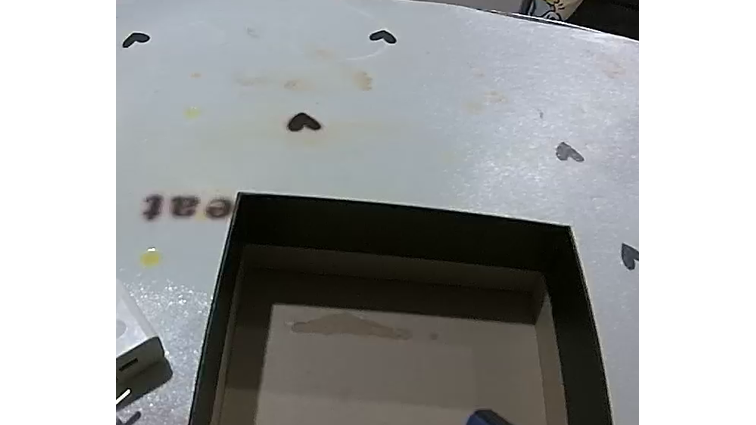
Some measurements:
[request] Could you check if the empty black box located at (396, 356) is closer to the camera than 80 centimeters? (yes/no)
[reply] Yes
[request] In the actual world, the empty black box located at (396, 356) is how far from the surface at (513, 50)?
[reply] The distance is about 40.0 centimeters.
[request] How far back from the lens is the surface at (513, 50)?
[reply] It's roughly 59.0 centimeters from the lens.
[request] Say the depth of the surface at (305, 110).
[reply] Estimated at 47.1 centimeters.
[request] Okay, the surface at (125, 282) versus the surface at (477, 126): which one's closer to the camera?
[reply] Closer: the surface at (125, 282)
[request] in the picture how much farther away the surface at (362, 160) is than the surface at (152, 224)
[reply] by 7.0 centimeters
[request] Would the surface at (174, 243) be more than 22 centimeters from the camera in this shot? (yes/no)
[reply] Yes
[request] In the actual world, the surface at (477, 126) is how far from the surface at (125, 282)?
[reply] Just about 31.6 centimeters.
